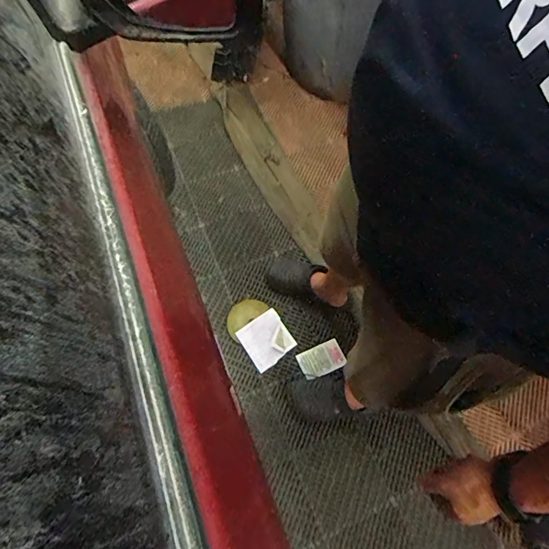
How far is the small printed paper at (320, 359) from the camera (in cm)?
132.9
